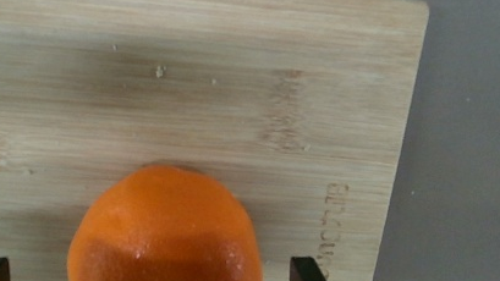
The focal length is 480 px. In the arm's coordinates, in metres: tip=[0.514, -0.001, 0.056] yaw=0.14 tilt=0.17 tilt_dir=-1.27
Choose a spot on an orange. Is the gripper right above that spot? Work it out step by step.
Orange: at (165, 263)
Spot straight below the gripper: (151, 267)
Error right in the picture ≈ 0.006 m
Error up in the picture ≈ 0.004 m
Picture right, in the arm's axes = (cos(yaw), sin(yaw)) = (cos(0.14), sin(0.14)) = (0.990, 0.140)
Picture up, in the arm's axes = (-sin(yaw), cos(yaw)) = (-0.140, 0.990)
Move = error right × picture right + error up × picture up = 0.006 × (0.990, 0.140) + 0.004 × (-0.140, 0.990) = (0.005, 0.005) m
New position = tip + move = (0.514, -0.001) + (0.005, 0.005) = (0.519, 0.004) m
Length of the move = √(0.005² + 0.005²) = 0.007 m
Lined up (within 0.02 m)? 0.007 < 0.02, so yes
